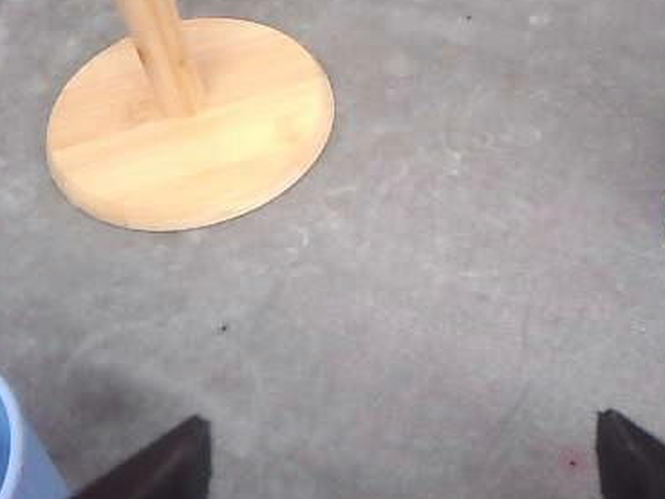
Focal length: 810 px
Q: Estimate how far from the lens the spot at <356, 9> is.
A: 0.494 m
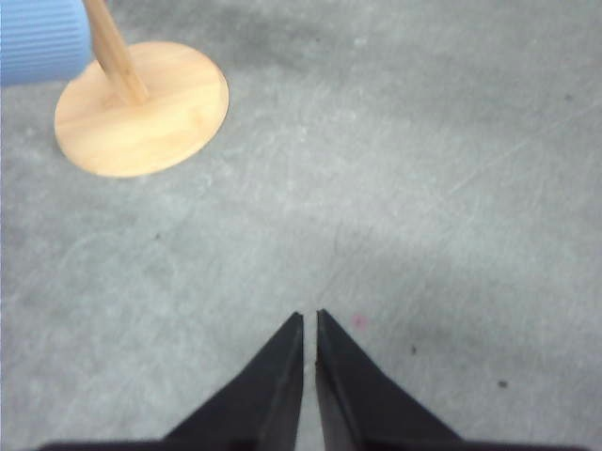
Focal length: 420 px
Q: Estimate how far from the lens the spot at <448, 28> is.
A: 0.408 m
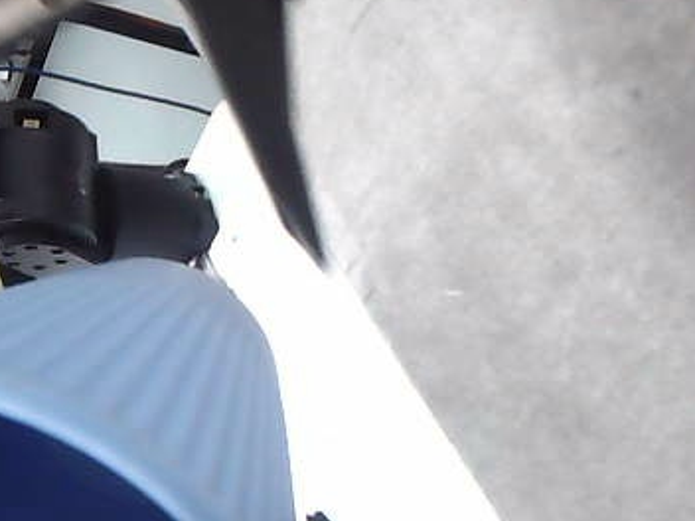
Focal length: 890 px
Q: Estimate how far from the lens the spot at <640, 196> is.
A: 0.303 m
